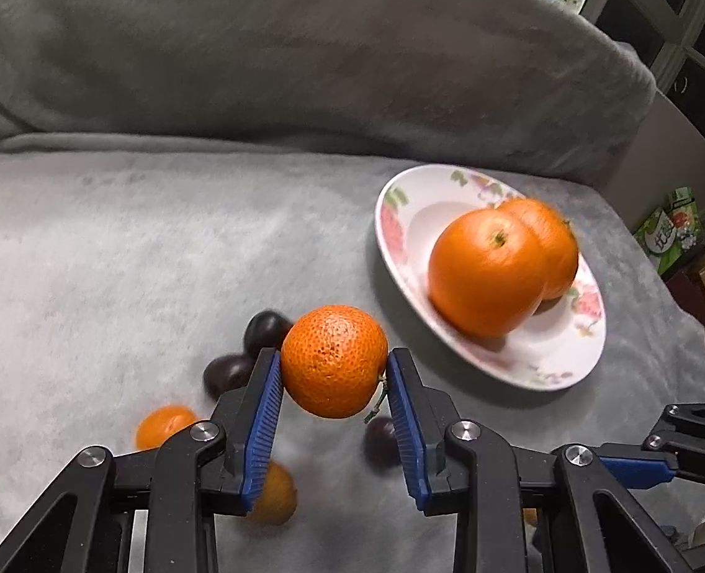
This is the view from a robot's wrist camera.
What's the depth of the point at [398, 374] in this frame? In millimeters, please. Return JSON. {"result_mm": 109}
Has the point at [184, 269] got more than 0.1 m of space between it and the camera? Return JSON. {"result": true}
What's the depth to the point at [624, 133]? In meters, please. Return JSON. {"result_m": 0.384}
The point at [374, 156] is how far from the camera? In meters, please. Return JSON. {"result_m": 0.314}
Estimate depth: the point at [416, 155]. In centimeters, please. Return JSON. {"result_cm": 33.2}
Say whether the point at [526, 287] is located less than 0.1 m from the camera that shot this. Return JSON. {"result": false}
